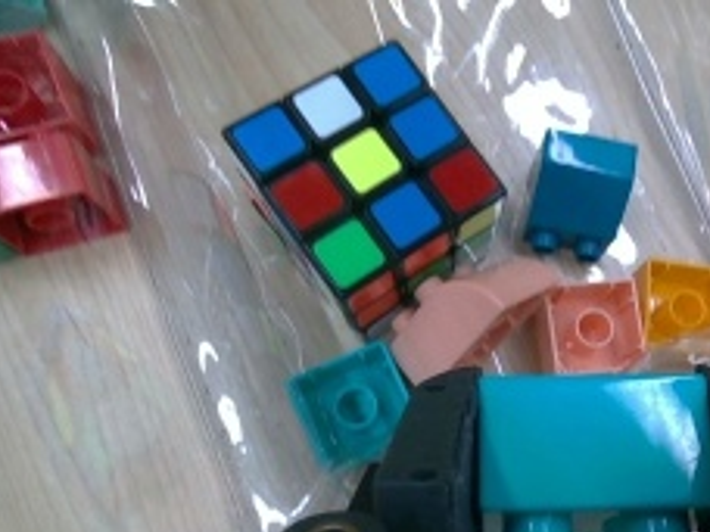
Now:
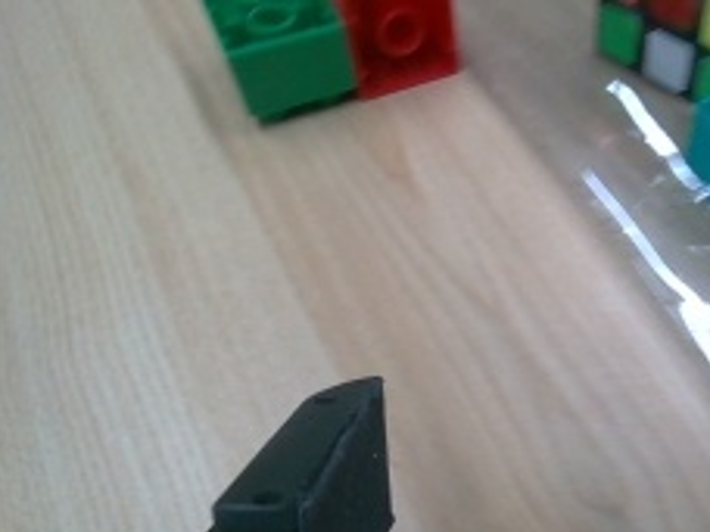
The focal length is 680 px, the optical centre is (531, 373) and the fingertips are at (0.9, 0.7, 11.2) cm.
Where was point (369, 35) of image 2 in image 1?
[17, 221]
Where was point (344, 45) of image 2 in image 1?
out of view
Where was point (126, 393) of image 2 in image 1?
out of view
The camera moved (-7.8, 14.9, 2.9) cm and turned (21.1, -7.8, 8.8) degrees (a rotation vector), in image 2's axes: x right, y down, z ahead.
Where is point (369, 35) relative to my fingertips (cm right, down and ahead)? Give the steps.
In image 1: (17, 221)
Lens distortion: small
Without the rotation = (17, 221) rotated by (-21.1, 7.8, -8.8) degrees = (150, 544)
Parallax in y = 544 − 35 = 509 px
Pixels from centre = 544 − 373 = 171 px
Depth = (focal length × move down − pixels from centre × move ahead) / parallax = (680 × 14.9 − 171 × 2.9) / 509 = (10132 − 495.9) / 509 = 9636.1 / 509 = 18.9 cm
Right of the camera = (x − centre x) × depth / focal length = (369 − 531) × 18.9 / 680 = -4.5 cm
Down from the camera = (y − centre y) × depth / focal length = (35 − 373) × 18.9 / 680 = -9.4 cm
Offset = (right, down, depth) − fingertips = (-4.5, -9.4, 18.9) − (0.9, 0.7, 11.2) = (-5.4, -10.1, 7.7) cm
Would the fingertips close on that exact spot? no
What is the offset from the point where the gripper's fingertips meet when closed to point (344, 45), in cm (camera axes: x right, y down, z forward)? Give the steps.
In image 1: out of view, so can't triangulate
Depth ≈ 18.2 cm
Right of the camera ≈ -5.1 cm
Down from the camera ≈ -8.9 cm
Offset = (right, down, depth) − fingertips = (-5.1, -8.9, 18.2) − (0.9, 0.7, 11.2) = (-6.0, -9.6, 7.0) cm
Would the fingertips close on that exact spot? no
